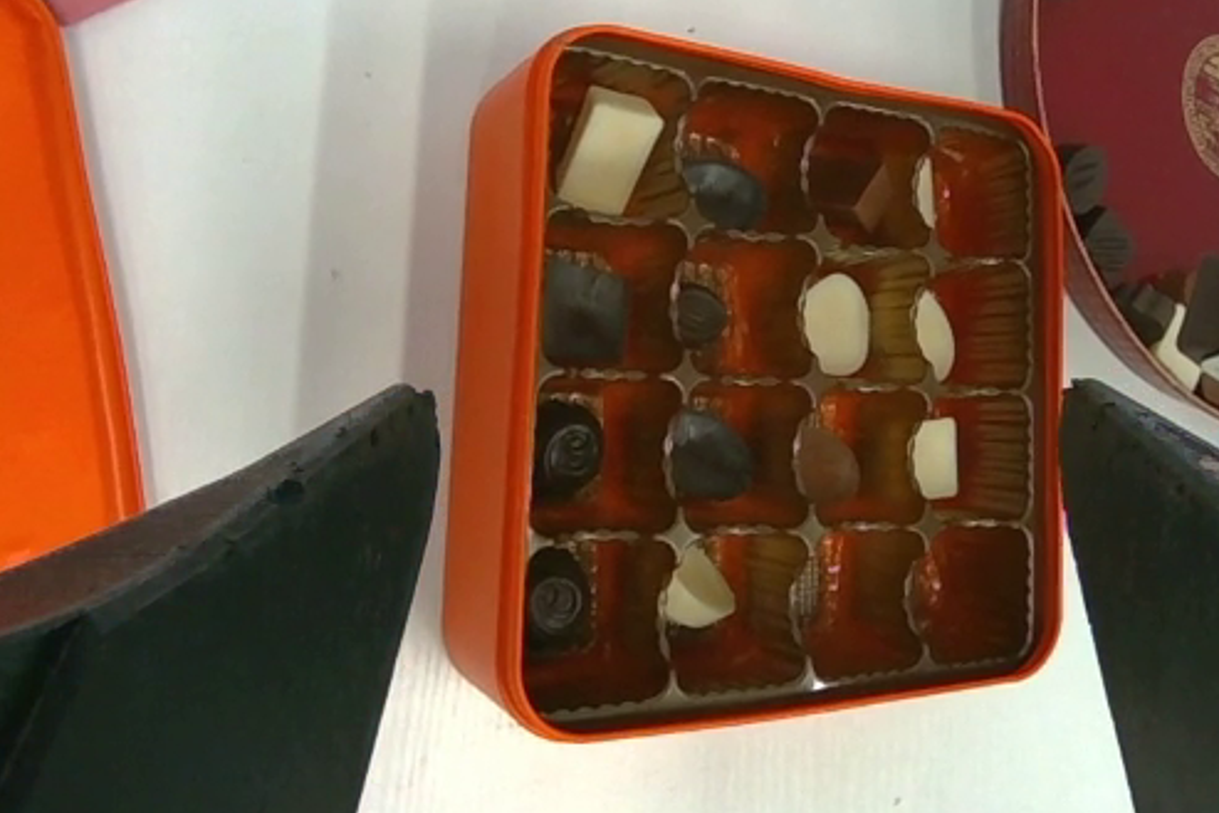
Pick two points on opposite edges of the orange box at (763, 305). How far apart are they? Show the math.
Actual size ≈ 18.2 cm
Edge pixels: (747, 720), (773, 63)
Apparent size = sqrt((773 - 747)^2 + (720 - 63)^2) = 658 px
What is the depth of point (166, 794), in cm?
8.0
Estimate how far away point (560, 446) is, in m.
0.299
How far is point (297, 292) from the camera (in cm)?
28.9
